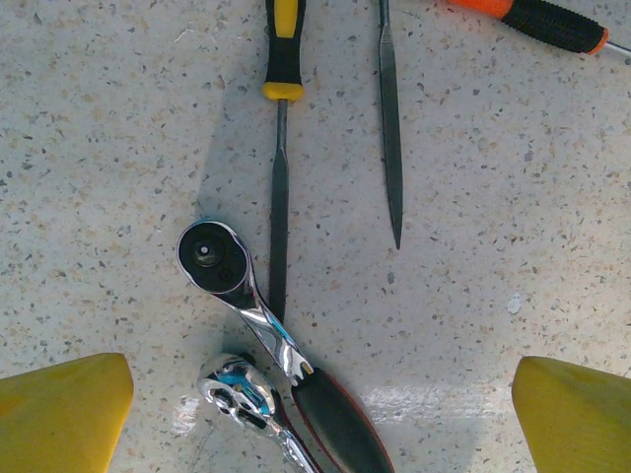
Could you check if the thin bare file located at (x=390, y=148) is closer to the camera than 30 cm?
yes
Could you check if the spot at (x=431, y=384) is closer to the camera than 24 cm?
yes
Could you check if the spot at (x=233, y=270) is closer to the camera than 6.4 cm?
no
Could you check if the spot at (x=429, y=157) is closer to the camera than 10 cm?
no
Could you check if the spot at (x=65, y=99) is closer to the camera than 30 cm?
yes
Could you check if the spot at (x=466, y=168) is closer to the camera than 40 cm?
yes
